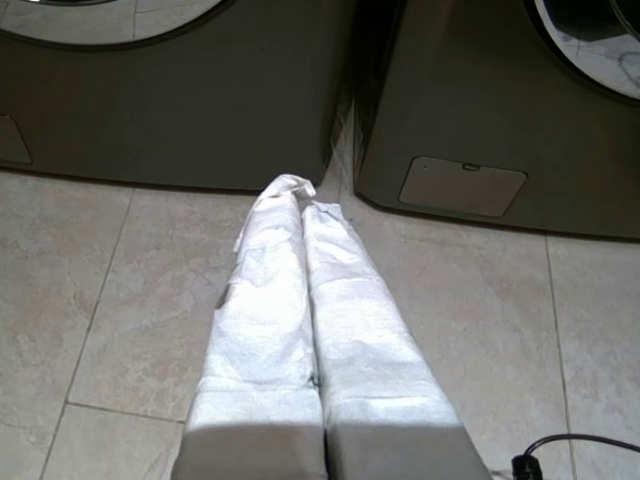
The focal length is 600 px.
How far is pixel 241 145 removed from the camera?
894 mm

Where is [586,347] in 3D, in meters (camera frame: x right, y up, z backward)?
(0.384, -0.158, -0.926)

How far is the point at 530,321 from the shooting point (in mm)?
940

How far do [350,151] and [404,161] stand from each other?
186mm

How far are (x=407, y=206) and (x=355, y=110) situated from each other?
0.18m

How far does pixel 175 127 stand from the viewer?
0.86m

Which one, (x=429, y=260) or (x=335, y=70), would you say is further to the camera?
(x=429, y=260)

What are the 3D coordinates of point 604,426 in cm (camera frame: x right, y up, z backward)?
(38.2, -25.5, -86.4)

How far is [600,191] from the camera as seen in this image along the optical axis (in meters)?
0.92

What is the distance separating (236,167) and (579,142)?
0.48 metres

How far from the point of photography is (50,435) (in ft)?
2.48

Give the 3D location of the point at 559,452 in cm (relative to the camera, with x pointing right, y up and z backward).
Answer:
(31.4, -28.3, -83.5)

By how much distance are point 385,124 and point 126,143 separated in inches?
15.22

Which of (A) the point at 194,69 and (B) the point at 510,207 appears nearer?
(A) the point at 194,69

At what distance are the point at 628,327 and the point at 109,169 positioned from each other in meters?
0.84

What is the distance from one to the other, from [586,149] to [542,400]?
1.142 feet

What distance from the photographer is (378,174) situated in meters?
0.95

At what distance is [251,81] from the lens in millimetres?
788

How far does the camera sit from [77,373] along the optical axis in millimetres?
806

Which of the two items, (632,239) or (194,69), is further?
(632,239)

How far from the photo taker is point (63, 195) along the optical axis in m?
0.96
